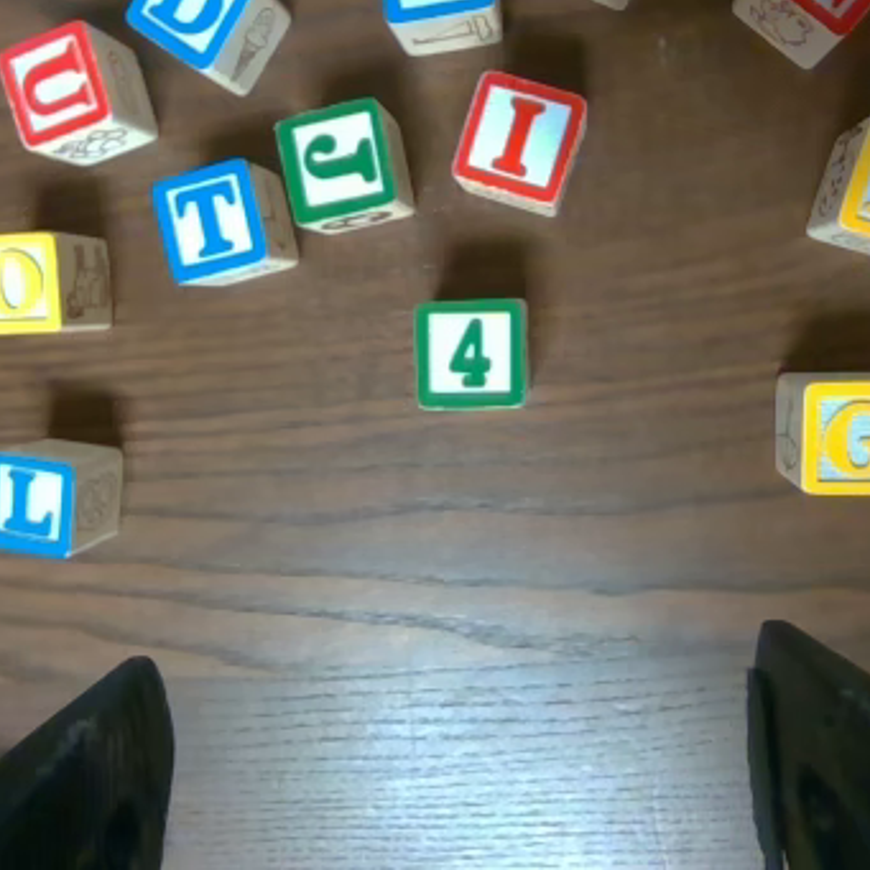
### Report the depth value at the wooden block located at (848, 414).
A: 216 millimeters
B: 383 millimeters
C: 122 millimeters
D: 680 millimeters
A

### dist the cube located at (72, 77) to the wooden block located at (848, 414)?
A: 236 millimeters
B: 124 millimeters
A

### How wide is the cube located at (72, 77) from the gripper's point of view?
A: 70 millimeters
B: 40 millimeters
B

